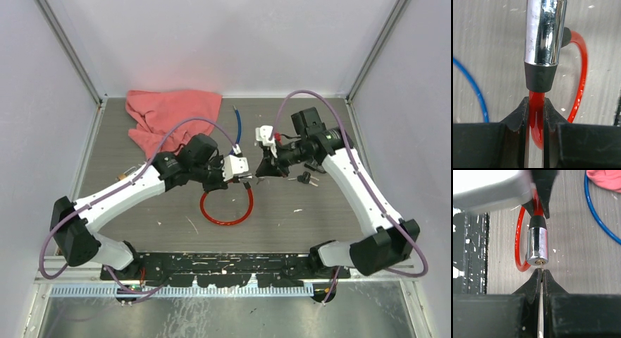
Operator: Please estimate how far the spot at pixel (x=601, y=233) lies from the key at (x=542, y=265). [centimeters]
Robot: Roughly 30cm in a straight line.
Operator: Range to the key at (x=542, y=265)? [centimeters]
Robot: Roughly 15cm.
Operator: Give the depth of the spot at pixel (x=559, y=276) relative to the camera. [centimeters]
Robot: About 38cm.
Operator: I want to know how far the spot at pixel (x=607, y=231) is from the camera. [centimeters]
Robot: The spot at pixel (x=607, y=231) sits about 37cm away.
Operator: Which of the spot at pixel (x=615, y=330) or the spot at pixel (x=595, y=224) is the shorter distance from the camera?
Robot: It's the spot at pixel (x=615, y=330).
Operator: How far from the camera would you say the spot at pixel (x=561, y=226) is? [centimeters]
Robot: About 40cm.
